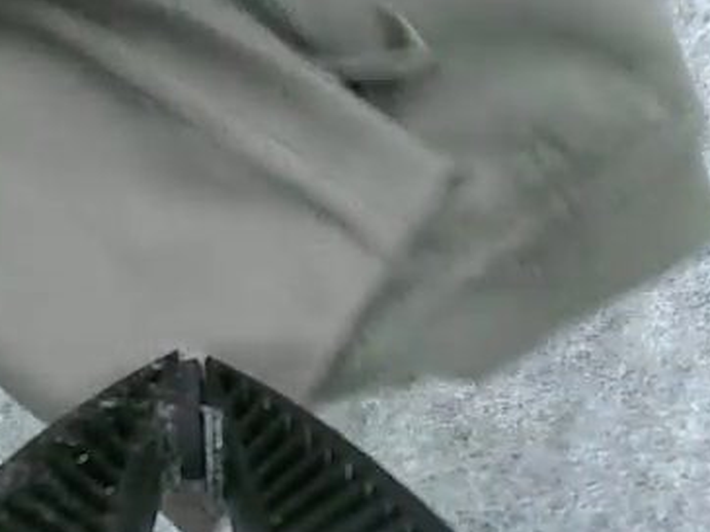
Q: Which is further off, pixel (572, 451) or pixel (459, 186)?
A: Pixel (572, 451)
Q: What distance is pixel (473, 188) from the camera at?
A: Roughly 16.3cm
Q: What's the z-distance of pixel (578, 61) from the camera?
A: Roughly 16.0cm
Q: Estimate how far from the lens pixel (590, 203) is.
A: Roughly 16.9cm
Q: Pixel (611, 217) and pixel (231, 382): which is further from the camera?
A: Pixel (611, 217)
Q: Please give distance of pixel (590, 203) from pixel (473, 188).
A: Roughly 2.3cm
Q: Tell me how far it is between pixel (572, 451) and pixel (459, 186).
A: Roughly 7.5cm
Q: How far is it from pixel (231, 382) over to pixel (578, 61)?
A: Roughly 8.4cm
